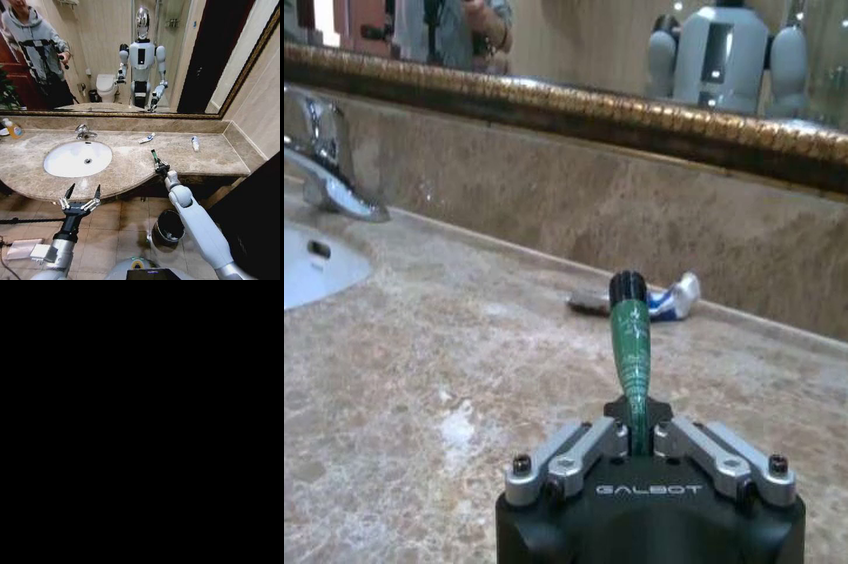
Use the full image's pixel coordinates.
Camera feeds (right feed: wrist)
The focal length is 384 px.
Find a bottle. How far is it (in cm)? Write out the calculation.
Location: (631, 342)
Edge pixels: (615, 363), (649, 362)
Span in the image = sqrt((649 - 615)^2 + (363 - 362)^2) = 34 px
Physical span: about 2.0 cm
Distance = focal length * physical span / span in the image = 384 * 2.0 / 34 = 22.6 cm
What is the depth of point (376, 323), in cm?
31.6
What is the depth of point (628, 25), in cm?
292.0
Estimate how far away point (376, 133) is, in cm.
62.8
